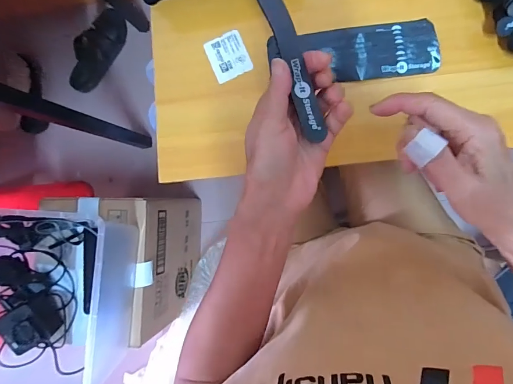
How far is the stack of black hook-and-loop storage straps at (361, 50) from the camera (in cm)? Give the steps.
Opposite edges: (302, 51), (436, 35)
Real size: about 16.9 cm
Apparent size = sqrt((436 - 302)^2 + (51 - 35)^2) = 135 px
Focal length: about 340 px
Distance from the camera = focal length * real size / apparent size = 340 * 16.9 / 135 = 42.6 cm
